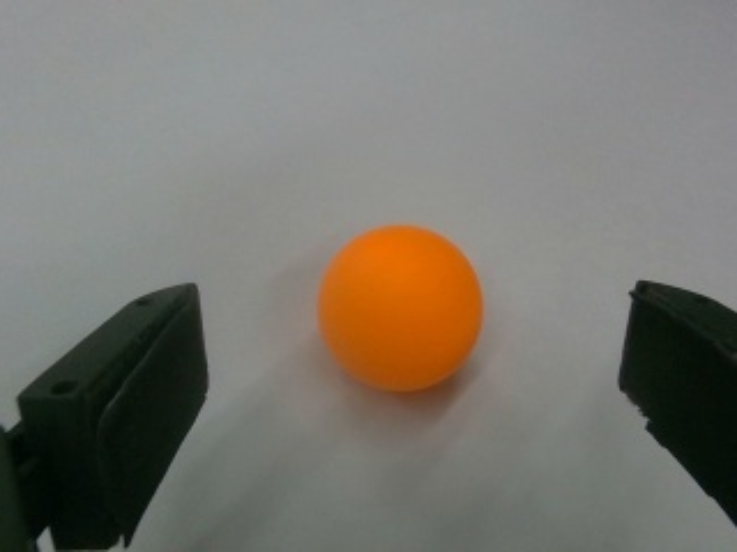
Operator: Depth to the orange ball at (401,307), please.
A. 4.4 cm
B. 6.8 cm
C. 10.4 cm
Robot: C
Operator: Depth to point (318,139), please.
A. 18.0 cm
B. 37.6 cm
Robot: A
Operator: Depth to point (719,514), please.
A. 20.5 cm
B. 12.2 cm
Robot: B
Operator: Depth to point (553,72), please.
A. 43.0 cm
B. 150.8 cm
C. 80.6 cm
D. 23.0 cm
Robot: D
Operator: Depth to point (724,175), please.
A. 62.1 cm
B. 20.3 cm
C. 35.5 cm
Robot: B
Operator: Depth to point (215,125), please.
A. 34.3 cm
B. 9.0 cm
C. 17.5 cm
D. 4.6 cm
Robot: C
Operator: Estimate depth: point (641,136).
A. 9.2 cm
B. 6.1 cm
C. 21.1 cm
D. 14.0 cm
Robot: C
